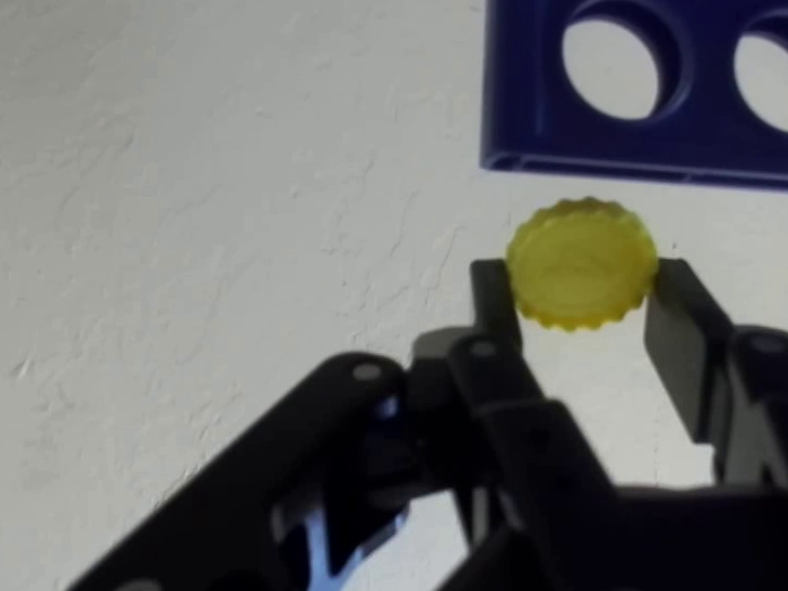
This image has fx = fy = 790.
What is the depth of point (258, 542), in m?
0.086
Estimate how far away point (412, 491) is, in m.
0.121
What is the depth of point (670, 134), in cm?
15.1
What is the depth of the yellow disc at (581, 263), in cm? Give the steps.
True span ≈ 2.8 cm
Endpoints: (575, 200), (587, 327)
Span in pixels = √((587 - 575)² + (327 - 200)²) = 128 px
Distance = focal length × true span / span in pixels = 790 × 2.8 / 128 = 17.3 cm
